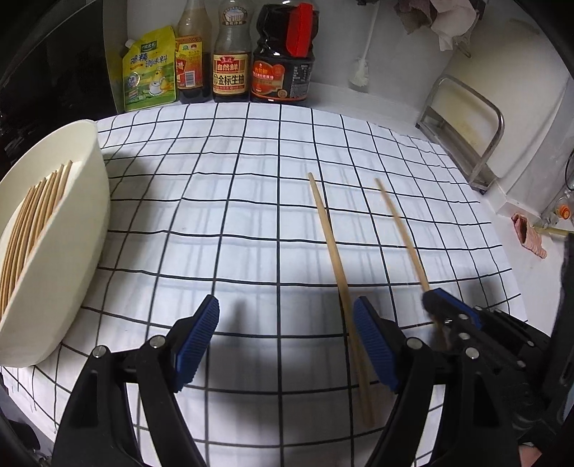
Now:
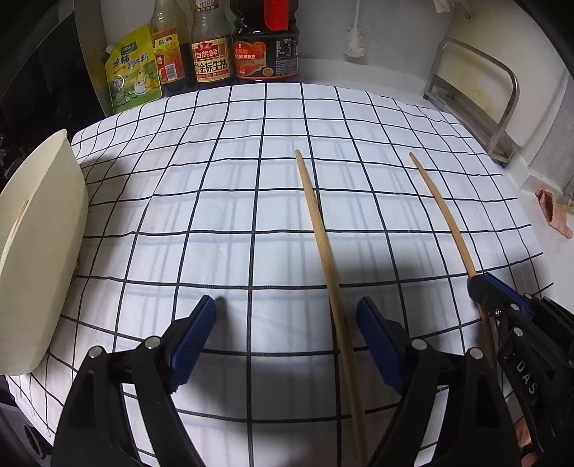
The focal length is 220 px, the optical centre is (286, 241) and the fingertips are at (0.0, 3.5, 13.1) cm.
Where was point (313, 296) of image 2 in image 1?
[327, 292]
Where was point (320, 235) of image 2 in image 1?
[332, 245]
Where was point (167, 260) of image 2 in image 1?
[202, 259]
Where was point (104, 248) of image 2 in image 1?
[132, 243]
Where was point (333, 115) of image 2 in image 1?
[339, 142]
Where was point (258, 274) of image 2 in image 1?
[284, 274]
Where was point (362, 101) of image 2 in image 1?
[363, 131]
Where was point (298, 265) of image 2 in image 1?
[314, 268]
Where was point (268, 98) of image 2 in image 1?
[282, 120]
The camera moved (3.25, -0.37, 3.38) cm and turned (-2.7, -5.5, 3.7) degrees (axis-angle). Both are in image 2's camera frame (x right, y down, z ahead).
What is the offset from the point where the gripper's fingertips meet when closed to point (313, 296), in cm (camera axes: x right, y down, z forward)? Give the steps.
In image 1: (327, 292)
Lens distortion: small
Corrected for the turn = (327, 292) rotated by (2.7, 5.5, -3.7) degrees = (352, 279)
Disparity in x = 352 - 313 = 39 px
Pixels from centre = 352 - 286 = 66 px
Depth = (focal length * move right - pixels from centre * move ahead) / disparity = (220 * 3.25 - 66 * 3.38) / 39 = (715 - 223.08) / 39 = 491.92 / 39 = 12.6 cm
Right of the camera = (x - centre x) * depth / focal length = (313 - 286) * 12.6 / 220 = 1.5 cm
Down from the camera = (y - centre y) * depth / focal length = (296 - 241) * 12.6 / 220 = 3.1 cm
From the fingertips = (right, down, depth) - fingertips = (1.5, 3.1, 12.6) - (0.0, 3.5, 13.1) = (1.5, -0.4, -0.5) cm
Would the fingertips close on that exact spot? yes
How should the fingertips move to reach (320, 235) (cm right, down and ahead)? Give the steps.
In image 1: (332, 245)
Lens distortion: small
Corrected for the turn = (332, 245) rotated by (2.7, 5.5, -3.7) degrees = (354, 231)
Disparity in x = 354 - 320 = 34 px
Pixels from centre = 354 - 286 = 68 px
Depth = (focal length * move right - pixels from centre * move ahead) / disparity = (220 * 3.25 - 68 * 3.38) / 34 = (715 - 229.84) / 34 = 485.16 / 34 = 14.3 cm
Right of the camera = (x - centre x) * depth / focal length = (320 - 286) * 14.3 / 220 = 2.2 cm
Down from the camera = (y - centre y) * depth / focal length = (235 - 241) * 14.3 / 220 = -0.4 cm
From the fingertips = (right, down, depth) - fingertips = (2.2, -0.4, 14.3) - (0.0, 3.5, 13.1) = (2.2, -3.9, 1.2) cm
Would the fingertips close on that exact spot? no
